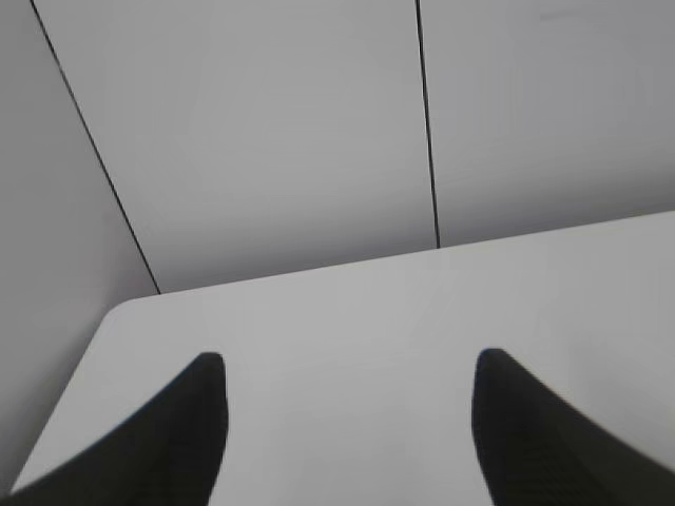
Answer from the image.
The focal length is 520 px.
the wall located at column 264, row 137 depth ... 59.0cm
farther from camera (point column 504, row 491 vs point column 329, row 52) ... Point column 329, row 52
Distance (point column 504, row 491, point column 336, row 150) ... 52.2cm
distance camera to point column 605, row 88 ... 57.2cm
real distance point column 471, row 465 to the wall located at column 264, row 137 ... 39.7cm
